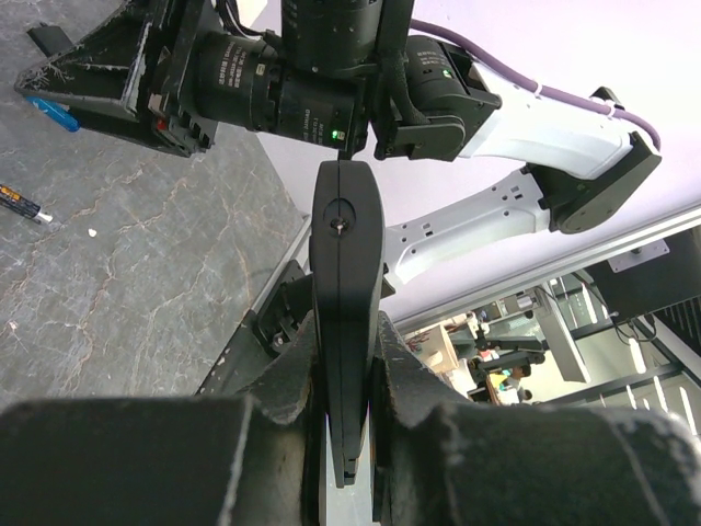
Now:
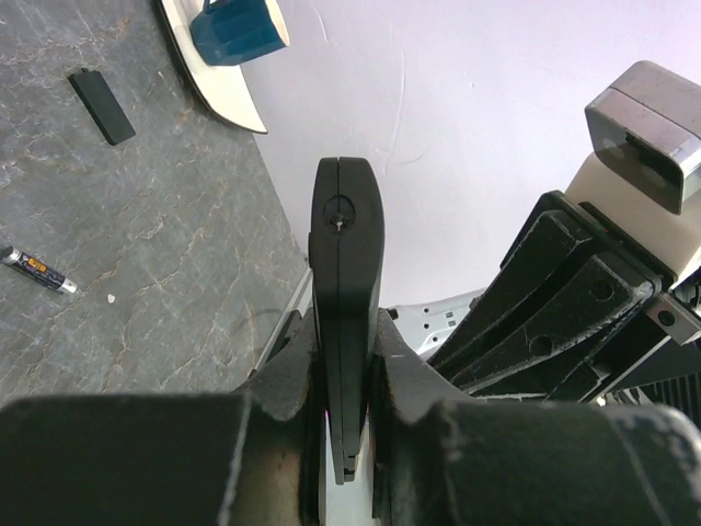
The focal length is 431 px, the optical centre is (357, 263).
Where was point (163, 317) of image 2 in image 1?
[149, 253]
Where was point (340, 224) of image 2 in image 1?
moved
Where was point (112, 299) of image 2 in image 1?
[93, 233]
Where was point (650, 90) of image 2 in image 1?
out of view
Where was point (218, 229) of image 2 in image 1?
[202, 181]
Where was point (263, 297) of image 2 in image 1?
[256, 246]
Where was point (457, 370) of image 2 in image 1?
moved
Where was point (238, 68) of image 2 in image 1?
hidden
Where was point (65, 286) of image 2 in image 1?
[41, 215]
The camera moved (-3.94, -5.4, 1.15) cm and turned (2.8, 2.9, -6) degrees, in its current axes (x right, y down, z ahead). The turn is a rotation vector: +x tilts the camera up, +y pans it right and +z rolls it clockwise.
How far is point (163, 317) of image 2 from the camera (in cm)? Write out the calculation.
In image 1: (149, 253)
Lens distortion: small
Corrected for the turn = (149, 253) rotated by (-2.8, -2.9, 6) degrees = (123, 251)
Parallax in y = 251 − 317 = -66 px
Pixels from centre = 251 − 263 = -12 px
Depth = (focal length × move down − pixels from centre × move ahead) / parallax = (431 × (-5.4) − (-12) × 1.15) / (-66) = (-2327.4 − (-13.8)) / (-66) = -2313.6 / (-66) = 35.1 cm
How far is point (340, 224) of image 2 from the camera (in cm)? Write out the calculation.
In image 1: it moved, so can't triangulate
Depth ≈ 8.0 cm
